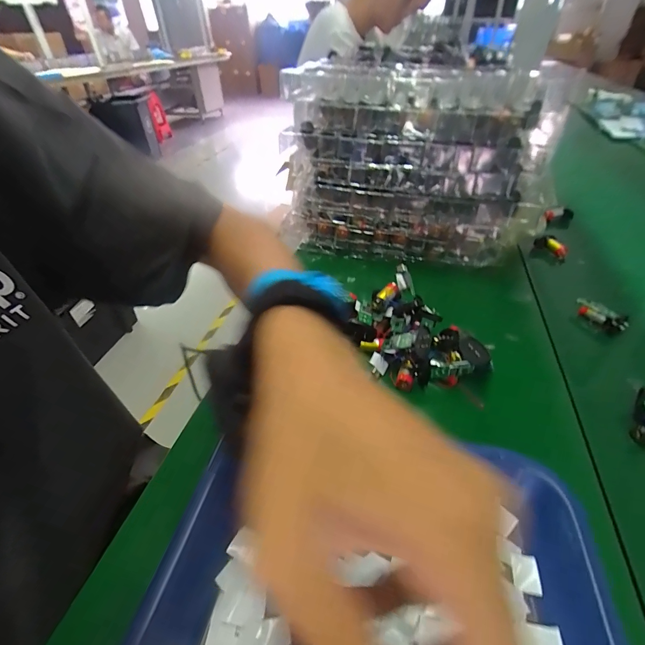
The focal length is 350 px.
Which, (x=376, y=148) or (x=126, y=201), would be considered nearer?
(x=126, y=201)

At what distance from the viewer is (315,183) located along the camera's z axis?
18.24 inches

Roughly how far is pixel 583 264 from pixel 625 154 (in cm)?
85.5

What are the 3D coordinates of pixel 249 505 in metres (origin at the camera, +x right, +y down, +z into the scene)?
(-0.025, 0.062, 0.117)

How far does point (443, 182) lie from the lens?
0.46 m

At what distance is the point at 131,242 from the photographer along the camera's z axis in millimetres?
250

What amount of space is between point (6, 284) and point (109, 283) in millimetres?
76

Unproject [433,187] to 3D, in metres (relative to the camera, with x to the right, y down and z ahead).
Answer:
(0.145, -0.175, 0.455)

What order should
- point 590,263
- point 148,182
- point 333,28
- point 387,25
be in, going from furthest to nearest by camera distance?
point 387,25
point 333,28
point 590,263
point 148,182

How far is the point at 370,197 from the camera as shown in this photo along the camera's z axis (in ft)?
1.48

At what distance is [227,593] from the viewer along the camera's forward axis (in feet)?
0.71

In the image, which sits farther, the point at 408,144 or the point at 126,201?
the point at 408,144

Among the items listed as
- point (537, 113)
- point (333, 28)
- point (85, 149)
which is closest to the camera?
point (85, 149)

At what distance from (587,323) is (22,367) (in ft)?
1.81

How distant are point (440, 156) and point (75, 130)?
356 mm

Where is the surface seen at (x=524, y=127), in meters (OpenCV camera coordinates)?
(0.254, -0.245, 0.441)

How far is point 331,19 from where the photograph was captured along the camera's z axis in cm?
117.5

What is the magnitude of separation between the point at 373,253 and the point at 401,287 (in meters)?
0.16

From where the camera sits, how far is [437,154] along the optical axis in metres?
0.40

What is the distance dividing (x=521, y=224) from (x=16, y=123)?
508 millimetres

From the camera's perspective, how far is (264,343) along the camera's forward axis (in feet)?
0.53

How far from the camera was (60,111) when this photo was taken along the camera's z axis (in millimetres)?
208

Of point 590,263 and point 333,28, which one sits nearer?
point 590,263
